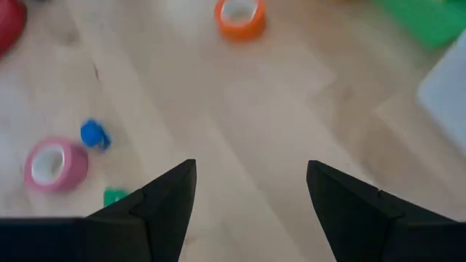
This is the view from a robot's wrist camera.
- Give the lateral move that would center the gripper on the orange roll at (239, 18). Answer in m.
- 0.001 m to the left.
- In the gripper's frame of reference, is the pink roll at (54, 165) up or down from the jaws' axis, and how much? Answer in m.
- Go 0.081 m down.
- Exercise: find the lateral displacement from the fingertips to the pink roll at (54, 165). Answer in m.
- Just about 0.221 m to the left.
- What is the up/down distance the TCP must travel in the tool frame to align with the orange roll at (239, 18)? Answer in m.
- Target offset 0.083 m up.
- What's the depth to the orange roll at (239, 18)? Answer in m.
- It's roughly 0.292 m from the lens.
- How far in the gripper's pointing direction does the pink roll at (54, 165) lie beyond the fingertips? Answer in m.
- Around 0.149 m forward.
